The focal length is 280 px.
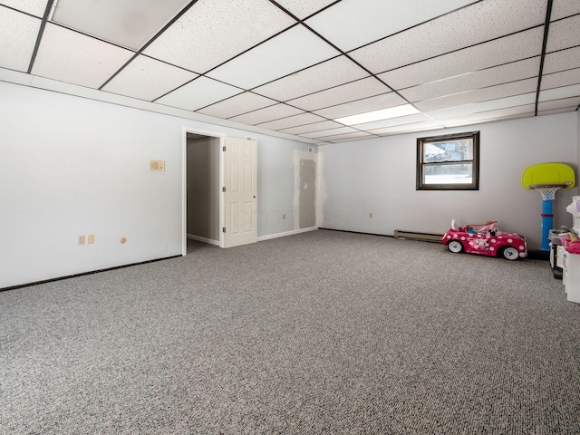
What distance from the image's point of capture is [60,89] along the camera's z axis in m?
3.19

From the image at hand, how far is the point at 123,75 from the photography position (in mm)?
2826

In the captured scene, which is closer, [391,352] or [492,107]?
[391,352]

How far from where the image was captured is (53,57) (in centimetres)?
245

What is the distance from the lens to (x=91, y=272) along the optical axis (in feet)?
11.9

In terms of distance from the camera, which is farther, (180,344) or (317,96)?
(317,96)

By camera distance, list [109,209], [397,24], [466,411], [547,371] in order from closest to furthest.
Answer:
[466,411] → [547,371] → [397,24] → [109,209]

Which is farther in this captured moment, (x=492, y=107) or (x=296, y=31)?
(x=492, y=107)

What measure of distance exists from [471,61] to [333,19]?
1.47 meters

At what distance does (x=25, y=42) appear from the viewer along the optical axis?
2.19 meters

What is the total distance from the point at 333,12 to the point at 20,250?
3.96 m

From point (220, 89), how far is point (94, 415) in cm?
308

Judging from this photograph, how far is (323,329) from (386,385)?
2.24 feet

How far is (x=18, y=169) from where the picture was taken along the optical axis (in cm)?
307

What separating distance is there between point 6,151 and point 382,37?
3.93 m

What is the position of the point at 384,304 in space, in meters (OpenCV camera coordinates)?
(0.90, 0.83, 2.65)

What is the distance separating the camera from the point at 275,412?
4.48 feet

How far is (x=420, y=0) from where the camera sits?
1.72 m

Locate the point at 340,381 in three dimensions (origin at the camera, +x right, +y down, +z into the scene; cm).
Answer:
(29, 94, 159)

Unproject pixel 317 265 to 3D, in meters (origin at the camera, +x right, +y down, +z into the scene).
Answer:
(0.40, 0.69, 4.01)

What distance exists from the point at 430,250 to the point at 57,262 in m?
5.51

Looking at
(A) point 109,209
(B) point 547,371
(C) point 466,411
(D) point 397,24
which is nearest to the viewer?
(C) point 466,411

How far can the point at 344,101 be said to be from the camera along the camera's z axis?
11.9ft
